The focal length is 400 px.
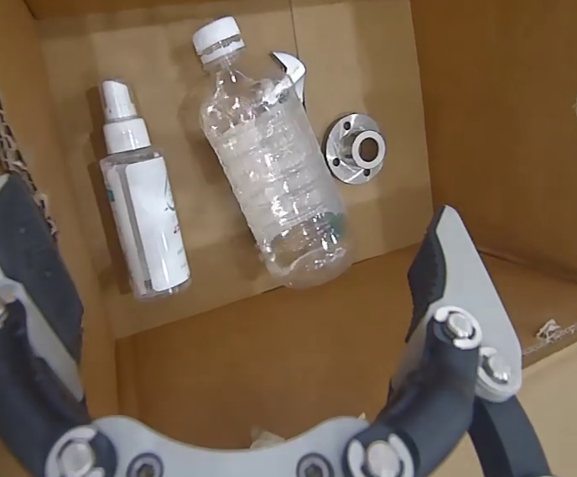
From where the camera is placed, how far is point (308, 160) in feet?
0.834

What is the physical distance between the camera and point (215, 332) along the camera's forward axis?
27.4 centimetres

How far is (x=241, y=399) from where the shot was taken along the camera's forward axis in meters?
0.221

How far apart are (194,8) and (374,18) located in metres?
0.141

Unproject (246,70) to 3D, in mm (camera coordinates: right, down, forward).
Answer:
(-26, -107, 245)

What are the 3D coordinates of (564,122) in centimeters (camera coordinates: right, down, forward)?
(16.6, -7.0, 25.1)

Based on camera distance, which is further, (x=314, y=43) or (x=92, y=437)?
(x=314, y=43)

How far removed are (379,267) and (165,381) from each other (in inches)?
7.22

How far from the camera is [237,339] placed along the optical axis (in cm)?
26.6

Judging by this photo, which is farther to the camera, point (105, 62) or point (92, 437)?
point (105, 62)

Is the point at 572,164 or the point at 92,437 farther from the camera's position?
the point at 572,164

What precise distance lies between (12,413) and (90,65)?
0.224 meters

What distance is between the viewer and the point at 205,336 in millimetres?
272

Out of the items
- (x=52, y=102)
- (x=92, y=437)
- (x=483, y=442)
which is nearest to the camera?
(x=92, y=437)

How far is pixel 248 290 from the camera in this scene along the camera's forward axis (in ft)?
1.012

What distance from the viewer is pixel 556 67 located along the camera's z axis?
24.3cm

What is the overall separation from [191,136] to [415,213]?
20.3cm

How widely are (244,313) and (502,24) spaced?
0.851ft

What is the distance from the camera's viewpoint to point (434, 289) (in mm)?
99

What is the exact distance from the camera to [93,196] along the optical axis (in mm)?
242

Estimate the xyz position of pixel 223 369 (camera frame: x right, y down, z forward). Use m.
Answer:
(-0.038, 0.077, 0.242)

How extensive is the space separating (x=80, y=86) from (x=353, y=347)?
0.747 feet

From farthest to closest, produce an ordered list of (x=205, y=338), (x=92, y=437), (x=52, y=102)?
1. (x=205, y=338)
2. (x=52, y=102)
3. (x=92, y=437)
